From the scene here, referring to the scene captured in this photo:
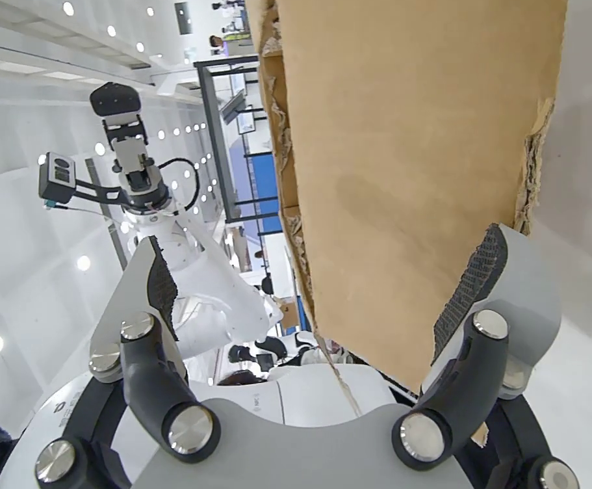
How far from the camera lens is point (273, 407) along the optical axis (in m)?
0.53

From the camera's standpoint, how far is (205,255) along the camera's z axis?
1.895 ft

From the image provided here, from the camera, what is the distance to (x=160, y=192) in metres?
0.46

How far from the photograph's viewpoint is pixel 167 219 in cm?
47.9

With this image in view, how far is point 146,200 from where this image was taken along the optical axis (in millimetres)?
447
